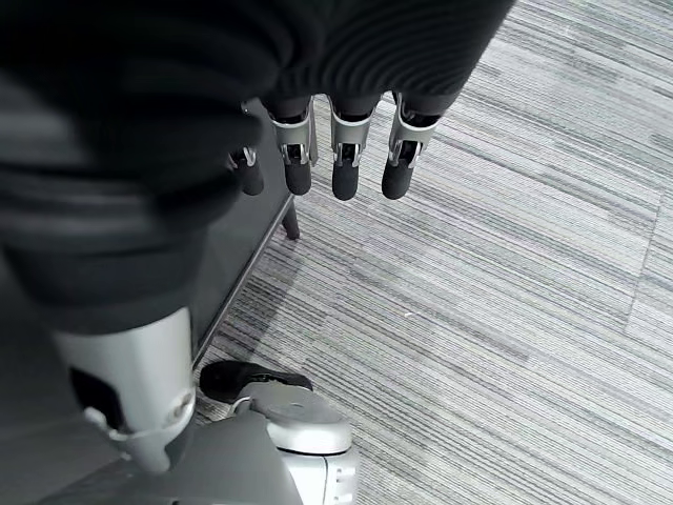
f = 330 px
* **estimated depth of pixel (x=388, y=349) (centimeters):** 55.5
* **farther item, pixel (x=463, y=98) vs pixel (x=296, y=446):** pixel (x=463, y=98)
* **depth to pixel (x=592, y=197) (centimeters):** 61.1
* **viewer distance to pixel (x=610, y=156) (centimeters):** 63.0
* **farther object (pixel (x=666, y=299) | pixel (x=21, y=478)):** pixel (x=666, y=299)
